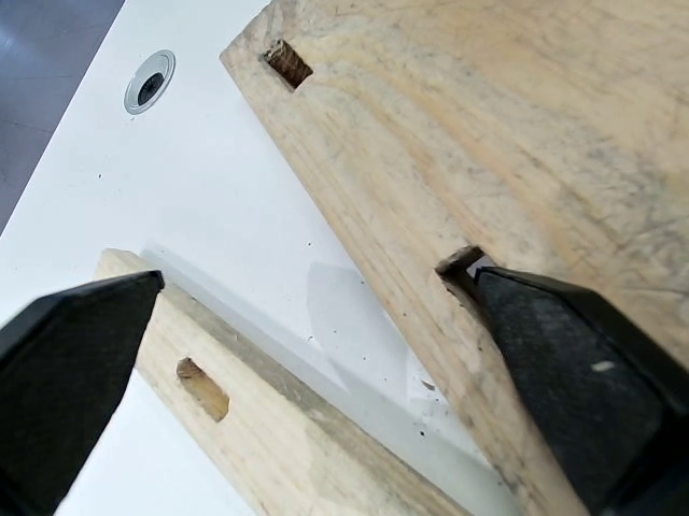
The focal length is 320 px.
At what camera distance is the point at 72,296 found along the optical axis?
6.6 centimetres

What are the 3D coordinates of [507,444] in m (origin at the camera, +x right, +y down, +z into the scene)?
(0.037, 0.039, 0.073)

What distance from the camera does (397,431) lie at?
0.107 metres

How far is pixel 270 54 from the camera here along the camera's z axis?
0.459ft

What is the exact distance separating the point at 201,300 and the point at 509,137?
0.489 ft

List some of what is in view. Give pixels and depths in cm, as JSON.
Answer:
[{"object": "loose leg", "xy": [269, 429], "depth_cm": 10.9}, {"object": "board", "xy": [506, 141], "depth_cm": 10.2}]

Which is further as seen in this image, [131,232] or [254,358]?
[131,232]

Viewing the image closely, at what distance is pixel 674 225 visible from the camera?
3.36 inches

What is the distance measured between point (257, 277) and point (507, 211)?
10.7cm

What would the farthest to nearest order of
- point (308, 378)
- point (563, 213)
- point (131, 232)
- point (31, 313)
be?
point (131, 232) → point (308, 378) → point (563, 213) → point (31, 313)

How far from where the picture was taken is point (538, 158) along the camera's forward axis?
0.099 metres

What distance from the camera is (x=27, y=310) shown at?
61 millimetres

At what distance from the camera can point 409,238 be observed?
0.094 meters

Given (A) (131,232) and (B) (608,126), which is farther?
(A) (131,232)

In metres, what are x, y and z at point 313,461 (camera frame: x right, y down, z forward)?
(-0.009, 0.058, 0.099)

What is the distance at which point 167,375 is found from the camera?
0.138m

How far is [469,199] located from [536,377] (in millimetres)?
49
